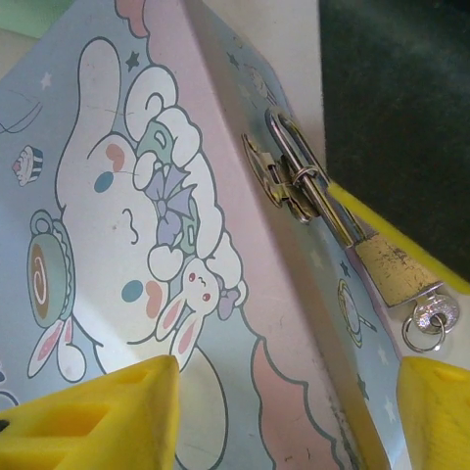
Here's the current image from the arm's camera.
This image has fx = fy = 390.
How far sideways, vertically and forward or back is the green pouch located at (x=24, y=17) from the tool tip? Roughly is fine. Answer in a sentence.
From the current fingertip position, the green pouch located at (x=24, y=17) is reached by moving 15 centimeters left, 9 centimeters up and 18 centimeters forward.
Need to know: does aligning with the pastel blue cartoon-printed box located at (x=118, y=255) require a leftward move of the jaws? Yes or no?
yes
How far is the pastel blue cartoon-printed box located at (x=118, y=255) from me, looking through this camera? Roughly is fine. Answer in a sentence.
In this image, the depth of the pastel blue cartoon-printed box located at (x=118, y=255) is roughly 11 centimeters.
